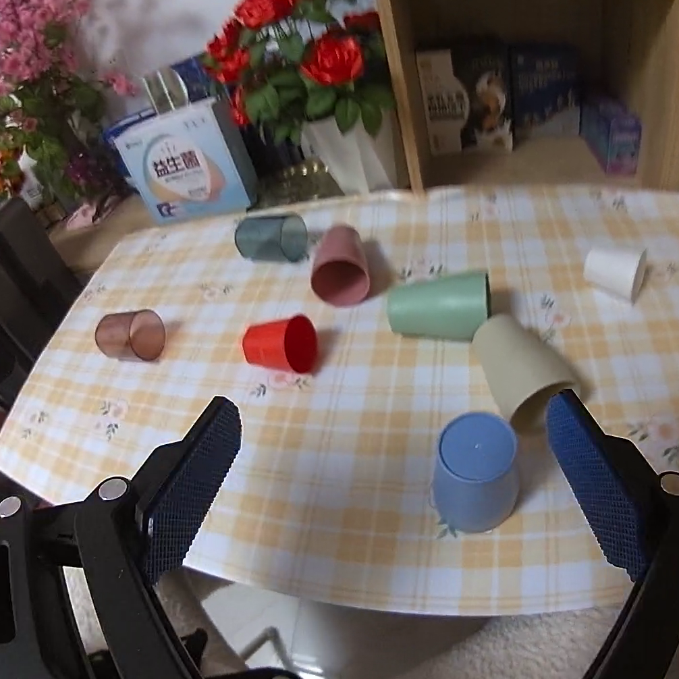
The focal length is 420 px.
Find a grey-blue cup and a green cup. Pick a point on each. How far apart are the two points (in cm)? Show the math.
Grey-blue cup: pixel (270, 239), depth ~ 57.4 cm
Green cup: pixel (439, 306), depth ~ 42.1 cm
Difference across the image ~ 23.6 cm
Depth difference = 57.4 - 42.1 = 15.3 cm
Total distance = sqrt(difference across the image**2 + depth difference**2) = sqrt(23.6**2 + 15.3**2) = 28.1 cm
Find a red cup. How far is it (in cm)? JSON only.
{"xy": [282, 343], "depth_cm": 41.6}
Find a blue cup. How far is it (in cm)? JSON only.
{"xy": [476, 482], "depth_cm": 24.0}
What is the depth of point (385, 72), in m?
0.543
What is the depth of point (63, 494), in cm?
36.3
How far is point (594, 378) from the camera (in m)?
0.384
